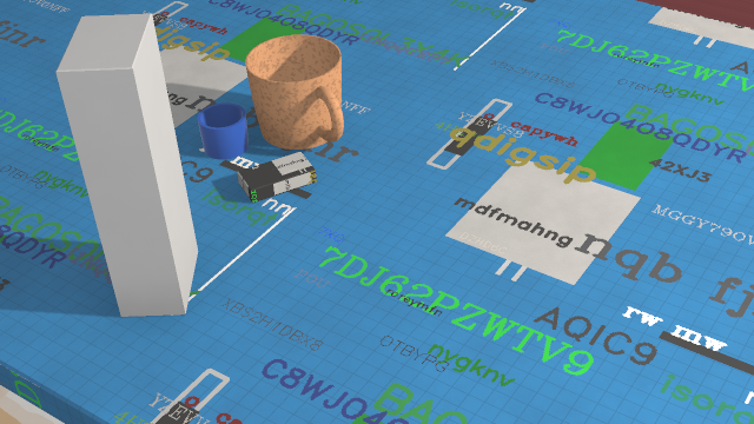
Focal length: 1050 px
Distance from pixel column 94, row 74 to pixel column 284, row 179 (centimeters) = 24
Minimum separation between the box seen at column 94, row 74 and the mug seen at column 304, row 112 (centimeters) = 14
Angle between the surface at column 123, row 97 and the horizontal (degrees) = 90
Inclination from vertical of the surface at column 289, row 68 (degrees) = 4
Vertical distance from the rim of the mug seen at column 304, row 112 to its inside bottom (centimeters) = 6
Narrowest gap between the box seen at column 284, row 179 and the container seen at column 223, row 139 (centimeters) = 4
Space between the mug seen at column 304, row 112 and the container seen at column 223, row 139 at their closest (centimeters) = 1
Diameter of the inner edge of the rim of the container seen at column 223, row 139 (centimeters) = 3
